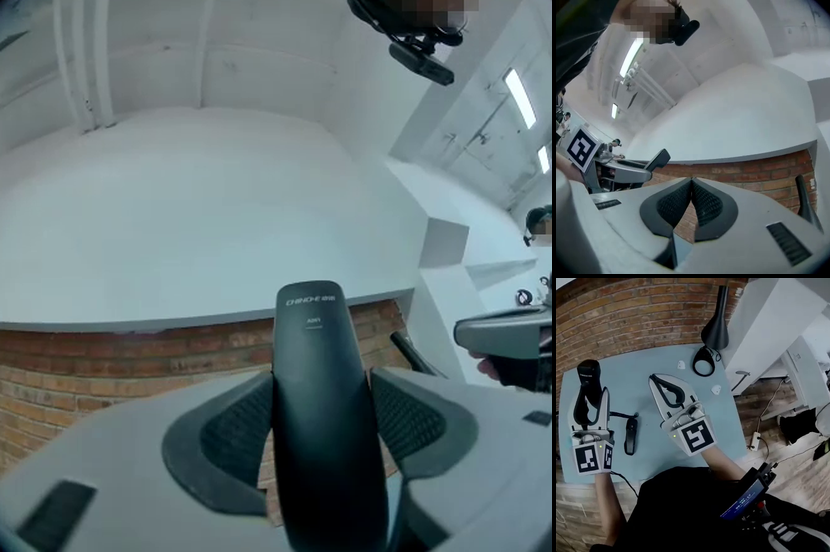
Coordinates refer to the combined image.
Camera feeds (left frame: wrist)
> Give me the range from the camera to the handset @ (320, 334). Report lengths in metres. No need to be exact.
Approx. 0.10 m
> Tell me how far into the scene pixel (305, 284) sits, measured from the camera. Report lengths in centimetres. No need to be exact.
Approx. 12 cm
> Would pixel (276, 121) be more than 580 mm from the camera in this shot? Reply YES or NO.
YES
